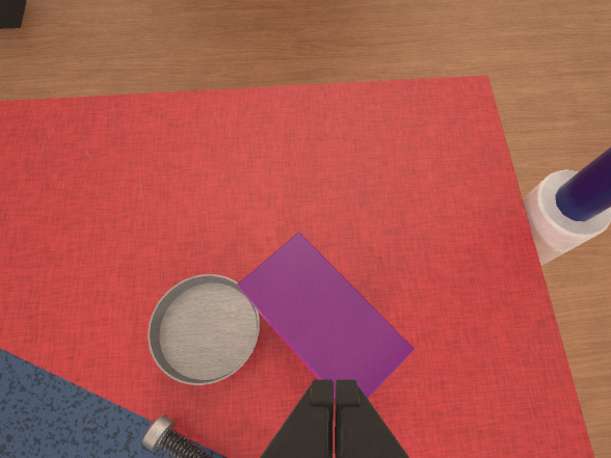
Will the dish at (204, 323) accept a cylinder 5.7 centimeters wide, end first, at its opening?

Yes.

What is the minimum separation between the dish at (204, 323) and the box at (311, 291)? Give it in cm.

0.4

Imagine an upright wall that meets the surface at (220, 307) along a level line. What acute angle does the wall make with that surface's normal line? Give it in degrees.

0

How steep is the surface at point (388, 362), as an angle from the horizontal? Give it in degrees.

0

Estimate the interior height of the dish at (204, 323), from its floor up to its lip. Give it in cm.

1.7

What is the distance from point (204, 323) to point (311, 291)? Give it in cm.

19.7

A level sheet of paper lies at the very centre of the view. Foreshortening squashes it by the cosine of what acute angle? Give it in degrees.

22

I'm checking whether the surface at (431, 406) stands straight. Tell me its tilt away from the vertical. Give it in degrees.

90

